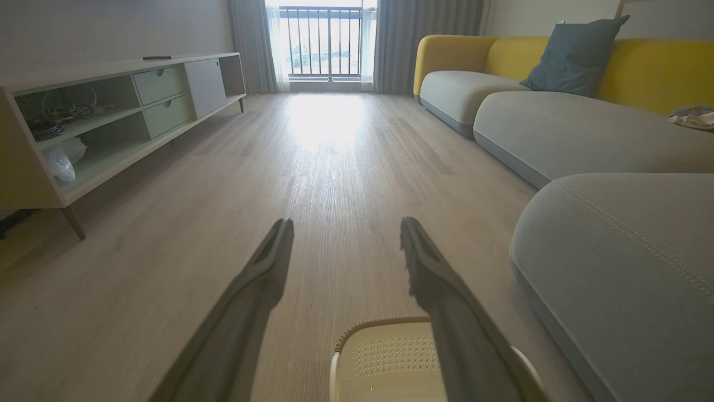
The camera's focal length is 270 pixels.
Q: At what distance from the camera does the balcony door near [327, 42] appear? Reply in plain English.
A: The estimated depth of the balcony door near [327, 42] from the camera is 337.8 cm.
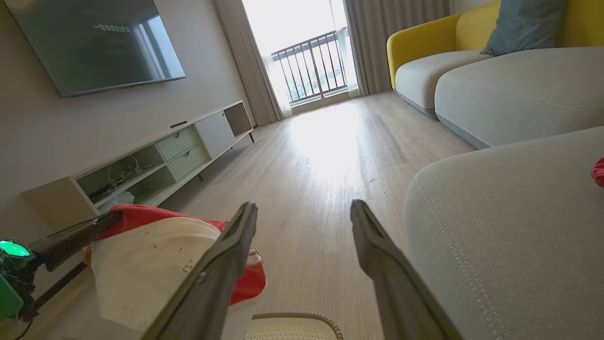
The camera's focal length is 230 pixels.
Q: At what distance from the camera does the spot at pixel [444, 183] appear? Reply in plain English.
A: The estimated depth of the spot at pixel [444, 183] from the camera is 41.4 cm.
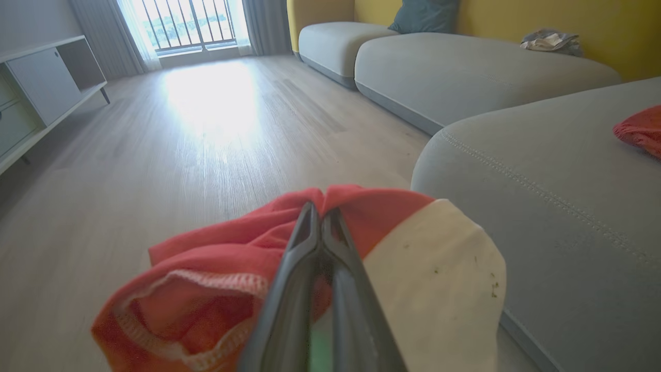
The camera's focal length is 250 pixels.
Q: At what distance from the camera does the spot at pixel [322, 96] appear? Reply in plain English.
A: The estimated depth of the spot at pixel [322, 96] from the camera is 176.2 cm.
